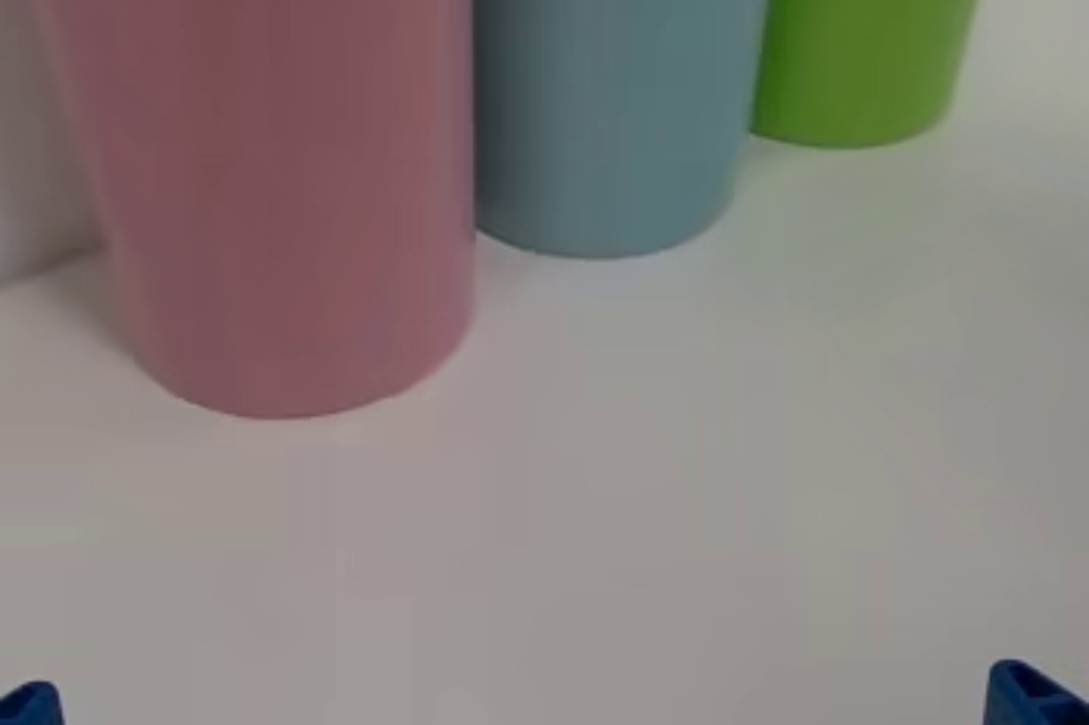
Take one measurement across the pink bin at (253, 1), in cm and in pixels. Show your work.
True size ≈ 14.6 cm
Edges: (57, 66), (471, 66)
Size in the image = 471 - 57 = 414 px
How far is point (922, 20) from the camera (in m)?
0.607
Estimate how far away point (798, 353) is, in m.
0.523
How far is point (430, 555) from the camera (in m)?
0.440
